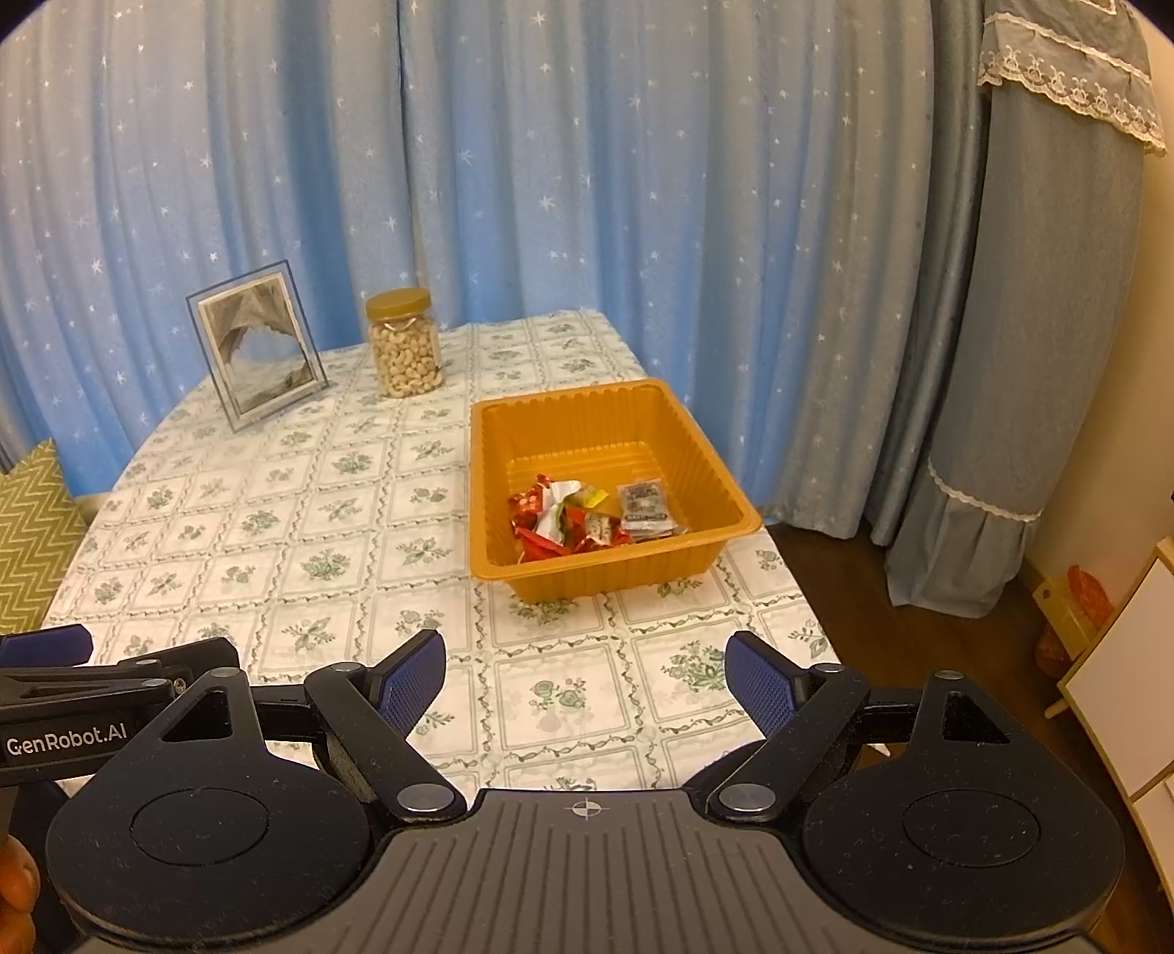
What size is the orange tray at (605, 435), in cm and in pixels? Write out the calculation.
Actual size ≈ 21.3 cm
Edge pixels: (470, 506), (728, 472)
Size in the image = √((728 - 470)² + (506 - 472)²) = 260 px
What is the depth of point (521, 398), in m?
0.587
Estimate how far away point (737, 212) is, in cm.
93.1
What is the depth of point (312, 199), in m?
0.842
